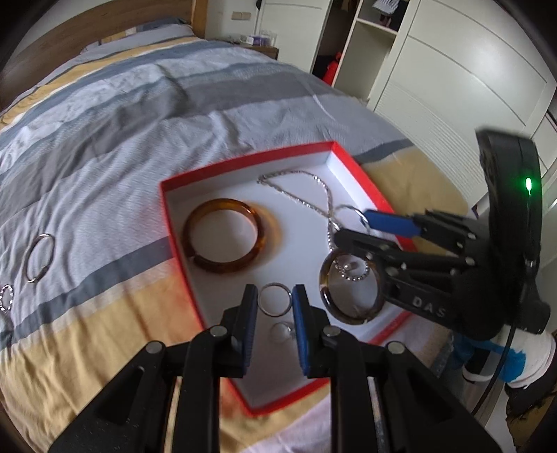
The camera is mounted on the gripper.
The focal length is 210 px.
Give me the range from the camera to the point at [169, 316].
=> 5.9 in.
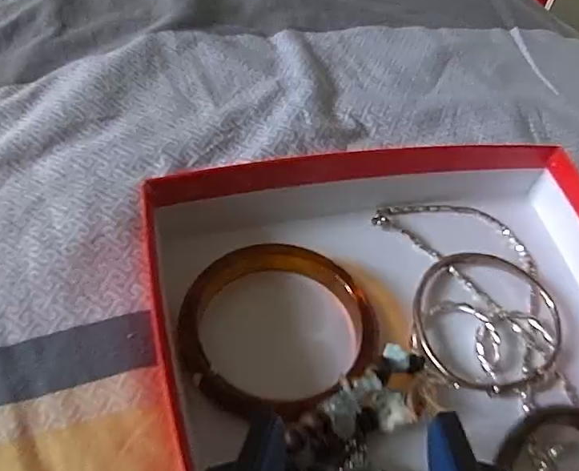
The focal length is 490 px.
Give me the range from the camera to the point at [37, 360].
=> 6.5 in.
